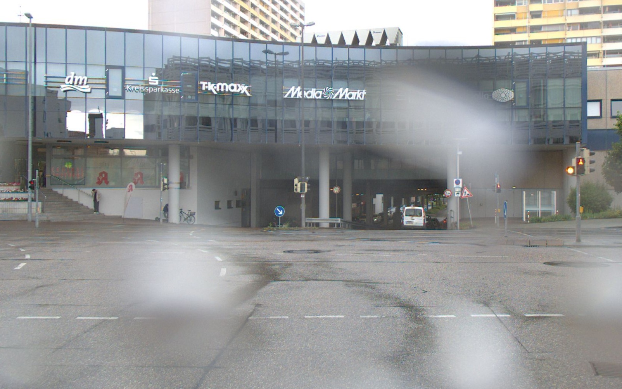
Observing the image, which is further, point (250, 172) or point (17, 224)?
point (250, 172)

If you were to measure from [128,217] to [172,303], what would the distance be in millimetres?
39145

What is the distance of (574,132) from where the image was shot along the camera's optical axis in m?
44.4

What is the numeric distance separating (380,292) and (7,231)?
36.2 m

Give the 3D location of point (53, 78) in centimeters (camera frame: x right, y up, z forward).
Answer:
(-1658, 709, 4050)

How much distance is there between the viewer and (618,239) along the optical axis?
21131 mm

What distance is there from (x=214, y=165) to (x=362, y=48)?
15.0 m

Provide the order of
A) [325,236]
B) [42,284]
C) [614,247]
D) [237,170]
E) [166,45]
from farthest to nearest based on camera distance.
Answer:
[237,170] → [166,45] → [325,236] → [614,247] → [42,284]

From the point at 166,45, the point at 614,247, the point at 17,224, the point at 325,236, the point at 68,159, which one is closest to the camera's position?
the point at 614,247

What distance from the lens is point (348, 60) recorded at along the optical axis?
45.5 m

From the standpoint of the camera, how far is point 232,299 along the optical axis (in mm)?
9572

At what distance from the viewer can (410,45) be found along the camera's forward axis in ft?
150

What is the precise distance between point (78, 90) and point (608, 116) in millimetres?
40433

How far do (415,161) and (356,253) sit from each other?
39.0 m

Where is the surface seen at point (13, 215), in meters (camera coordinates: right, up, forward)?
(-18.88, -1.23, 40.19)

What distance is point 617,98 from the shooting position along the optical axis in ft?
165

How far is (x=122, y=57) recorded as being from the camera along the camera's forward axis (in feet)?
135

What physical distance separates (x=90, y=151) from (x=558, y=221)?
34.3m

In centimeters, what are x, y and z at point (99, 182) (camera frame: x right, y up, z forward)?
(-1546, 84, 4600)

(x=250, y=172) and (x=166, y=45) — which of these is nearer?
(x=166, y=45)

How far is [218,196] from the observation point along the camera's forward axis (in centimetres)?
5156

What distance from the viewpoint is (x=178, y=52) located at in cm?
4243

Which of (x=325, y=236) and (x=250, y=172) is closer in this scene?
(x=325, y=236)
